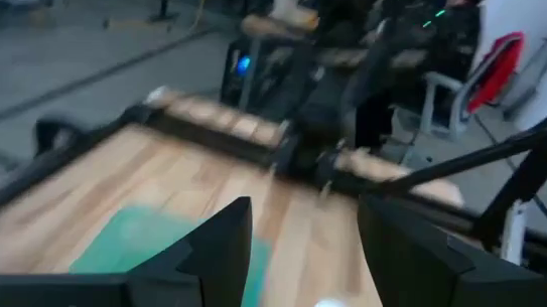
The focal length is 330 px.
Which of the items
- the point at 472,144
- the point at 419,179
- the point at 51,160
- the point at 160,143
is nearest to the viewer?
the point at 51,160

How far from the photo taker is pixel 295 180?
635 millimetres

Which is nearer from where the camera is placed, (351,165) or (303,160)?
(303,160)

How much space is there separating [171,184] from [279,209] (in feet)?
0.609

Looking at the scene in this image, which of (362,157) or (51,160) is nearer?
(51,160)

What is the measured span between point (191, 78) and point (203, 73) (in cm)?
18.6

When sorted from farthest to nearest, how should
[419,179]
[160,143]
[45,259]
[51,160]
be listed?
[160,143] → [419,179] → [51,160] → [45,259]

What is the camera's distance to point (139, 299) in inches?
1.51

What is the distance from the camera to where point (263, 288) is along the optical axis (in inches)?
16.54

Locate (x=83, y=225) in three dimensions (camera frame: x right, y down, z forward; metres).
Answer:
(-0.256, 0.098, 0.435)

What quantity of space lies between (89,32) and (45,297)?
4110mm

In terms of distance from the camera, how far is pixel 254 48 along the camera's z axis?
1.987m

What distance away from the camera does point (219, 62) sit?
360.7cm

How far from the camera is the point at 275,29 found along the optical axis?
6.565 ft

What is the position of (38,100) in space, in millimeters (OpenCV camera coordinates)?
(-1578, -359, 2166)

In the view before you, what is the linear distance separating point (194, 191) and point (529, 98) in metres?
5.069

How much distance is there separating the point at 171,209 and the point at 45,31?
143.22 inches

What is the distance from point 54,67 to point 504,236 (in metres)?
3.079

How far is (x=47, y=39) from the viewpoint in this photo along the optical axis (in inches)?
119.42

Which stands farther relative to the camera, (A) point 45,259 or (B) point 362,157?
(B) point 362,157

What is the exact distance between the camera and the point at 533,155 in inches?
20.46

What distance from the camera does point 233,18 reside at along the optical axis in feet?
15.023

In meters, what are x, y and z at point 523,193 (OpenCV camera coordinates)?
(0.427, 0.069, 0.553)
